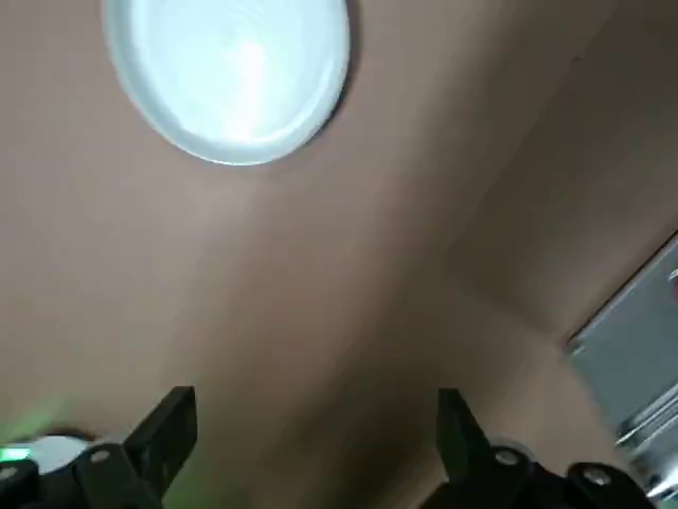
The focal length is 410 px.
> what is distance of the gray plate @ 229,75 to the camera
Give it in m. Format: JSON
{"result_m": 0.326}
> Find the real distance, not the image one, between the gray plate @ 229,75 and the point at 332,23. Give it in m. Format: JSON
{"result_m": 0.091}
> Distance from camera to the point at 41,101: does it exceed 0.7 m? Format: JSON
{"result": false}
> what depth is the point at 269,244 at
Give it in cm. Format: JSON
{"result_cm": 39.2}
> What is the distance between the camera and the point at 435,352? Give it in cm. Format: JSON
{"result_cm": 42.2}
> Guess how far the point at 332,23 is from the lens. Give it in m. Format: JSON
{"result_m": 0.297}
